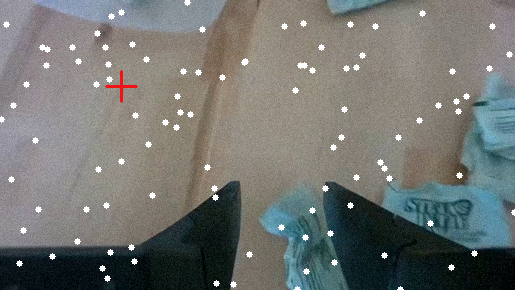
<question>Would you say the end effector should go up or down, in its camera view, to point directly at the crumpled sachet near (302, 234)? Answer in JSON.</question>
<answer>{"estimate": "down"}</answer>
